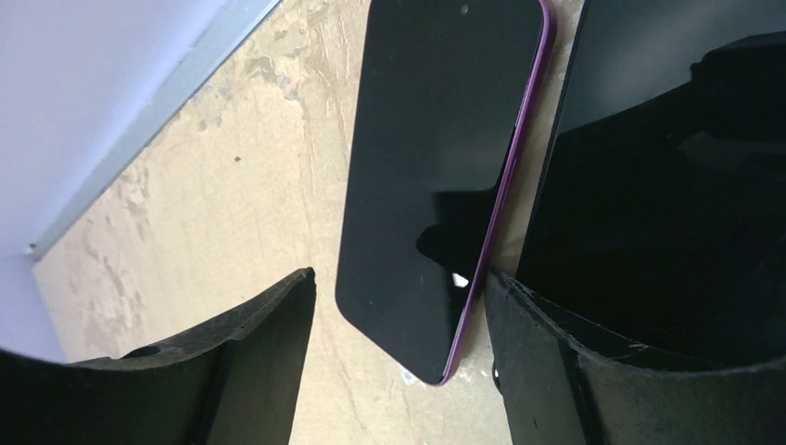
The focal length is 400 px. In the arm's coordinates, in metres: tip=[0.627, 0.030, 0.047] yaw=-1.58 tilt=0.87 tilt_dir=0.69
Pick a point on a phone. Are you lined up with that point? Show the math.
Phone: pixel (454, 53)
Spot straight below the gripper: (424, 285)
Gap right in the picture ≈ 0.014 m
Gap up in the picture ≈ 0.085 m
Picture right, in the arm's axes = (cos(yaw), sin(yaw)) = (cos(-1.58), sin(-1.58)) = (-0.009, -1.000)
Picture up, in the arm's axes = (-sin(yaw), cos(yaw)) = (1.000, -0.009)
Move = gap right × picture right + gap up × picture up = 0.014 × (-0.009, -1.000) + 0.085 × (1.000, -0.009) = (0.085, -0.015) m
New position = tip + move = (0.627, 0.030) + (0.085, -0.015) = (0.712, 0.015) m
Length of the move = √(0.085² + (-0.015)²) = 0.086 m
Lined up (within 0.02 m)? 0.086 ≥ 0.02, so no
